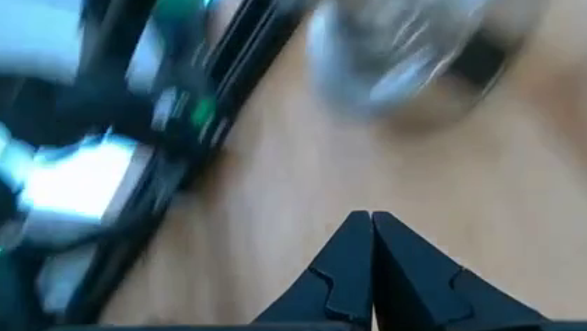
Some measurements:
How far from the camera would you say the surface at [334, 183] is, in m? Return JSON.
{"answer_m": 0.271}
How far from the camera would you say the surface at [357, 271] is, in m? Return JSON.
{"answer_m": 0.074}
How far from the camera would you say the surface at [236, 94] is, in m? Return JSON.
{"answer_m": 0.402}
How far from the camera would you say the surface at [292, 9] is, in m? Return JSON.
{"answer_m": 0.349}
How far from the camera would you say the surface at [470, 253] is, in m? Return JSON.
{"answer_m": 0.182}
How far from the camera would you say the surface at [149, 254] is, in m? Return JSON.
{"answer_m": 0.545}
